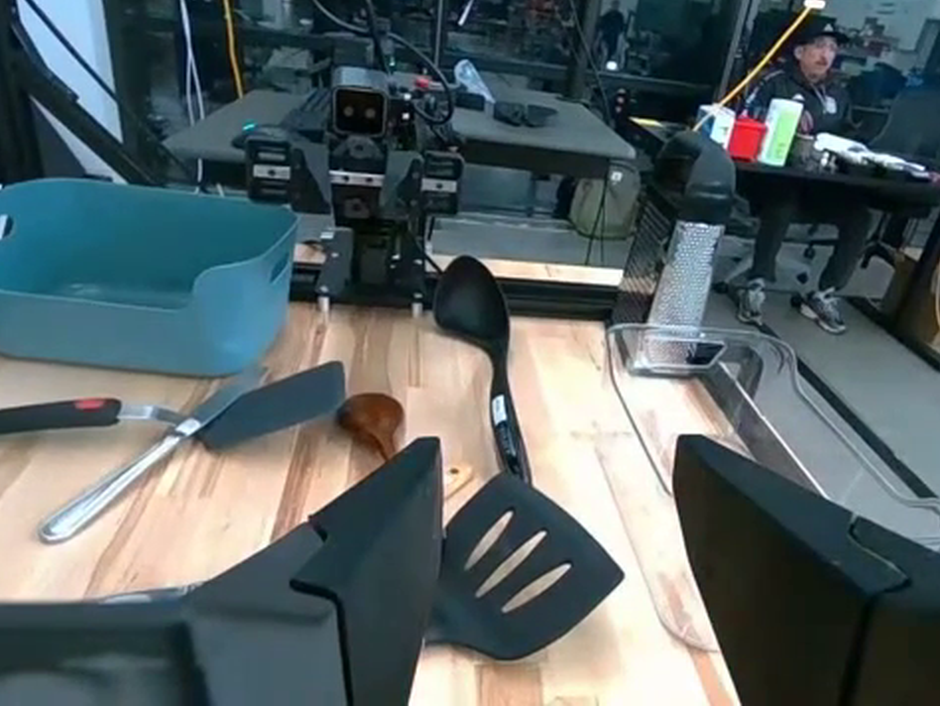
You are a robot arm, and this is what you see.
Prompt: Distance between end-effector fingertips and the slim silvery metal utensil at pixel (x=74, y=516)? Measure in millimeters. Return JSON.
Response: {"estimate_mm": 444}

